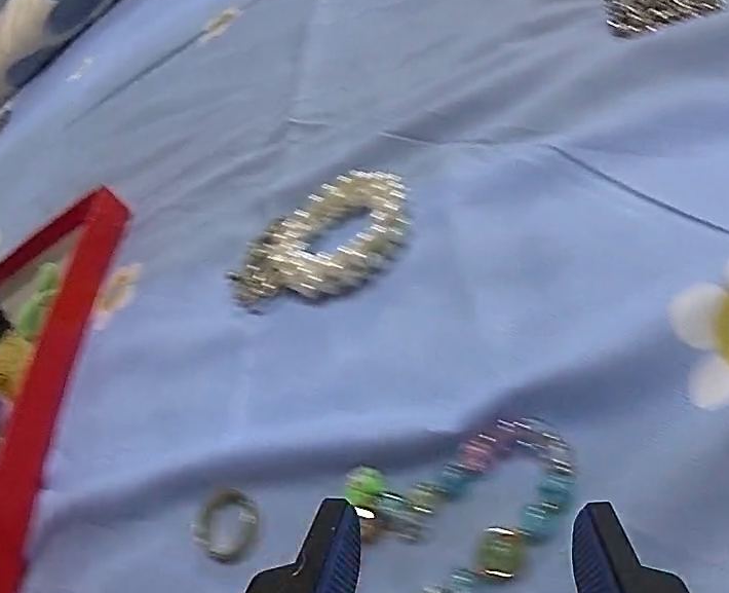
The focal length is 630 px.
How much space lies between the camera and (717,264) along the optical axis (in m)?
0.153

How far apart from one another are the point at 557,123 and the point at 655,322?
0.105 metres

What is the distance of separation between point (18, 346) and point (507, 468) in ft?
1.030

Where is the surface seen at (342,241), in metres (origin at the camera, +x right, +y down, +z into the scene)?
(-0.009, -0.022, 0.249)

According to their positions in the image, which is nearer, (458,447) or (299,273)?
(458,447)

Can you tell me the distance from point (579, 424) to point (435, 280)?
0.079m

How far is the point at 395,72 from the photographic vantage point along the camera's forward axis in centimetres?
31.3

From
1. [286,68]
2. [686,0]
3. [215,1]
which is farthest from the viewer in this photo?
[215,1]

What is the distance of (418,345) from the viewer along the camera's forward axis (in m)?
0.197

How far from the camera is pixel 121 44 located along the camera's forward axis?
70.0cm

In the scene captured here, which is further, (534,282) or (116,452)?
(116,452)

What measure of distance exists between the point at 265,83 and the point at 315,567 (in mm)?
348

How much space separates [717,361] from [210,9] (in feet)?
1.897

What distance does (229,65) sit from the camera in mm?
445

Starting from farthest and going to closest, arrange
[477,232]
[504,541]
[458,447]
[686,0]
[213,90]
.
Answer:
1. [213,90]
2. [686,0]
3. [477,232]
4. [458,447]
5. [504,541]

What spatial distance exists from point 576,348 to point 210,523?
0.428 ft

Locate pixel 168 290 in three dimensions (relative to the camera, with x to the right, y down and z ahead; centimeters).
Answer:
(-9.8, -0.4, 30.6)

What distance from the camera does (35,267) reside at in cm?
42.9

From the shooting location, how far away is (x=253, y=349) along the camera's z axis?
0.791 feet

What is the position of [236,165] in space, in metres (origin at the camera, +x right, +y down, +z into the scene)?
(-0.072, -0.073, 0.342)

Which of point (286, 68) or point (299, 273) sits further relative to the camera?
point (286, 68)

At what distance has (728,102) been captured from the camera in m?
0.185

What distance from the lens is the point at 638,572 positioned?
0.085 metres
